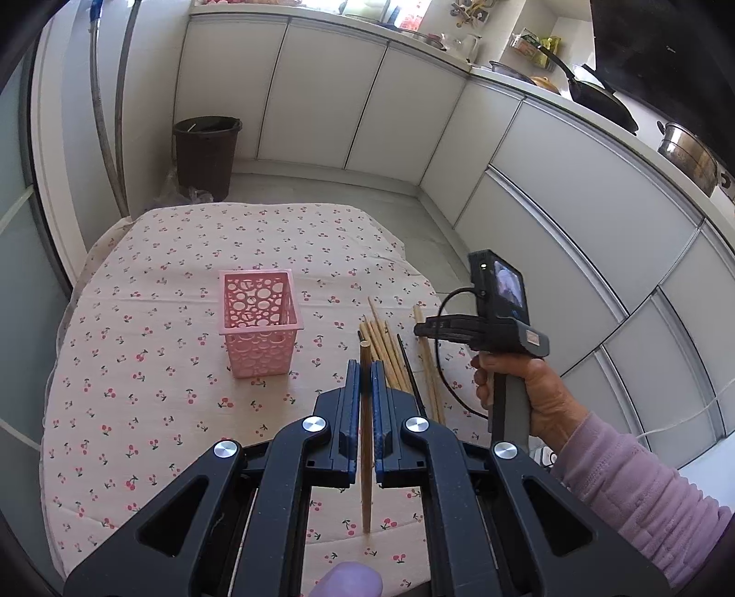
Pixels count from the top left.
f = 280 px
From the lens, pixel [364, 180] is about 128.9 centimetres away.
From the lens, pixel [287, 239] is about 47.1 centimetres away.
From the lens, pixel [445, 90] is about 97.1 centimetres away.
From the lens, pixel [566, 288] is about 65.1 centimetres away.
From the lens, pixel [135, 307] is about 29.3 centimetres away.
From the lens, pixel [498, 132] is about 83.8 centimetres away.
